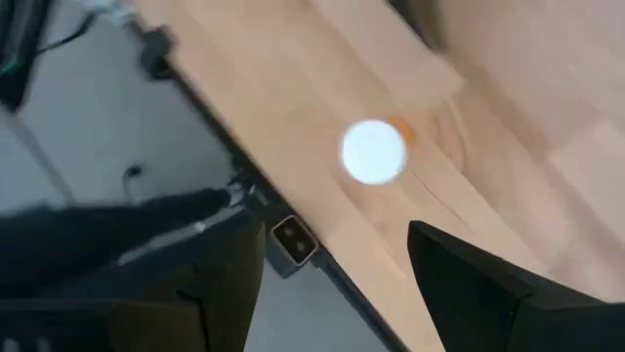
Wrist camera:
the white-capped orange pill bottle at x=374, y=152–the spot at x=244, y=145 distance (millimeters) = 168
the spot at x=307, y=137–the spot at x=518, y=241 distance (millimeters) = 197
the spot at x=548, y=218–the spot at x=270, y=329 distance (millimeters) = 310
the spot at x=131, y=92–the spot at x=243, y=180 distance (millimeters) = 191
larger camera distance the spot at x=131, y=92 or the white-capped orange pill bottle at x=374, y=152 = spot at x=131, y=92
